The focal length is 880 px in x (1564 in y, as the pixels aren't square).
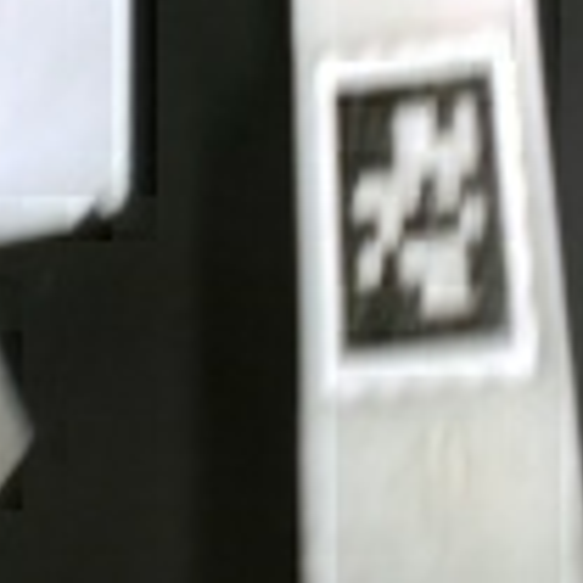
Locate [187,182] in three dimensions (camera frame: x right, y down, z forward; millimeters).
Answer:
(-17, -10, 142)

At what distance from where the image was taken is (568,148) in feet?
0.453

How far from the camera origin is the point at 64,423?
13.4 centimetres

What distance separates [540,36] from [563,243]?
0.069 feet

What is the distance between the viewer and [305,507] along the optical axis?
0.099 metres

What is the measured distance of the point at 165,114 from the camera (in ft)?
0.475

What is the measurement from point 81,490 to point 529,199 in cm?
6.9

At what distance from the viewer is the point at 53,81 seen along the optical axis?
148 millimetres

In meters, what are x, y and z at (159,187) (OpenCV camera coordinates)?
(-0.021, -0.009, 0.142)

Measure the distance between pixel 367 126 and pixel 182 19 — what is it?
51 mm

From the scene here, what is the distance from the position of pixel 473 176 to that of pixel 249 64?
0.052 meters

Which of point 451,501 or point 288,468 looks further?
point 288,468

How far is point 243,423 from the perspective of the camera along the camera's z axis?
13.2cm

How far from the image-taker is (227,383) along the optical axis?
133 mm

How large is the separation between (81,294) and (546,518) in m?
0.076

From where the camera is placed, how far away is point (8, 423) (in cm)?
12.8

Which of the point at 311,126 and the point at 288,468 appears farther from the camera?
the point at 288,468

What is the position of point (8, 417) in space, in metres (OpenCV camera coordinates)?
(-0.040, 0.010, 0.127)

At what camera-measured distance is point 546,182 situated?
104 millimetres

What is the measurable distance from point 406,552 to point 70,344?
6.3 centimetres

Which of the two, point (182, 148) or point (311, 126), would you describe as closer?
point (311, 126)
